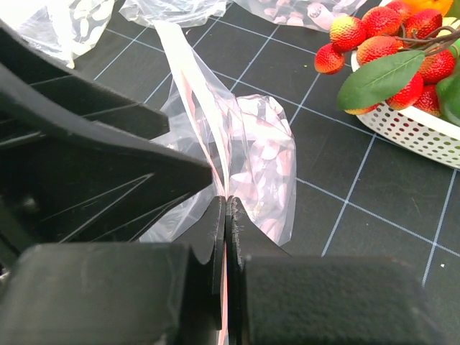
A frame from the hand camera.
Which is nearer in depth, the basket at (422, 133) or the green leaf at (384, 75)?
the green leaf
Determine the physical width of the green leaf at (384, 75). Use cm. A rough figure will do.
4cm wide.
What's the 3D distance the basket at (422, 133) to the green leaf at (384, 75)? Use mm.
Just about 97mm.
